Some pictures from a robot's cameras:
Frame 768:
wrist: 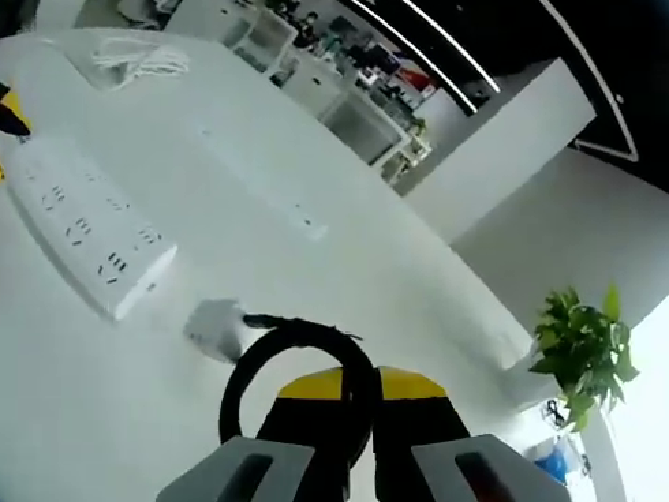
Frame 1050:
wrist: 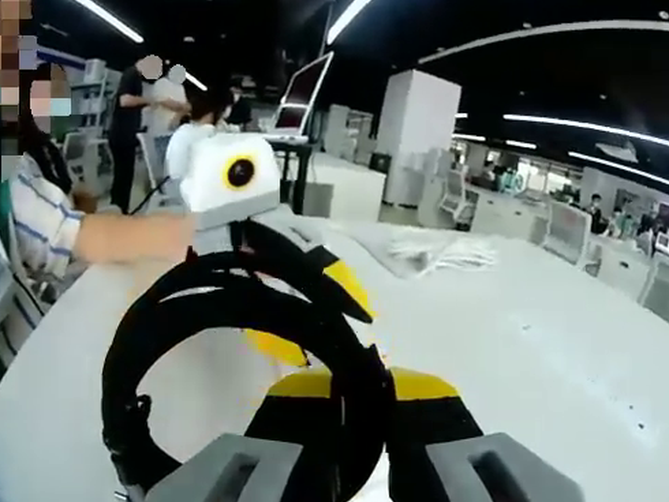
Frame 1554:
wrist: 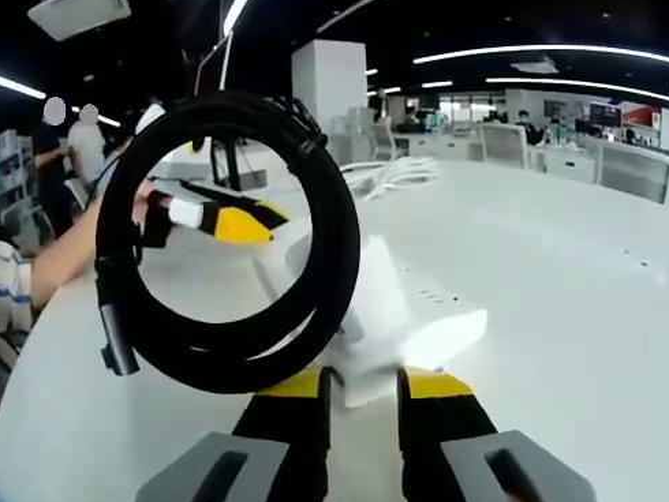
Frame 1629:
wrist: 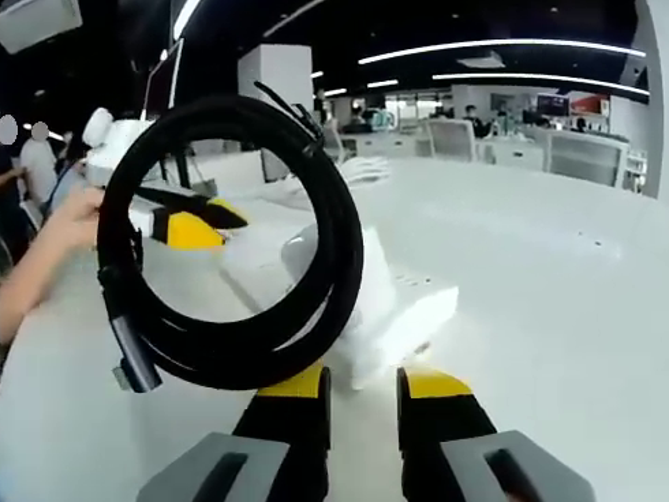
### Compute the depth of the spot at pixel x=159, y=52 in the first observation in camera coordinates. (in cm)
about 35.4 centimeters

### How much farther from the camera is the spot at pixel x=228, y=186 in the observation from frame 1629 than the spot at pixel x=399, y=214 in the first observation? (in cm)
112.4 centimeters

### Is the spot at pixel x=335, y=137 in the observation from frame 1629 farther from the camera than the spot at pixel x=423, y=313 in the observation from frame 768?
yes

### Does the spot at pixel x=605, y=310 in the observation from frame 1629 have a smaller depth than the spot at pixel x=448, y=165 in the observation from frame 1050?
yes

